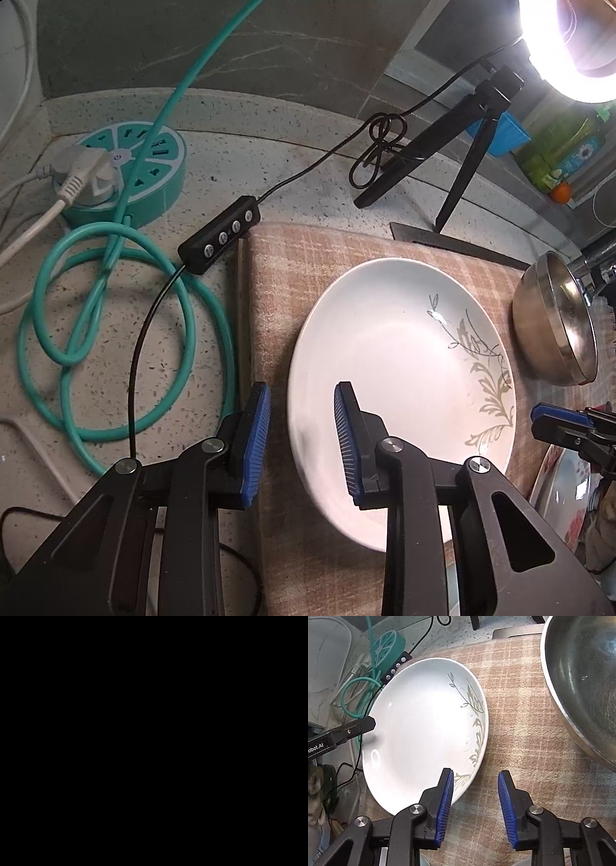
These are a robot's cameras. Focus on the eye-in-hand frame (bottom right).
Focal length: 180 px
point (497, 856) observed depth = 14 cm
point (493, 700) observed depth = 18 cm
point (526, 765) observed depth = 15 cm
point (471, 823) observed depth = 17 cm
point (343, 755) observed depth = 37 cm
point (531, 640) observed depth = 18 cm
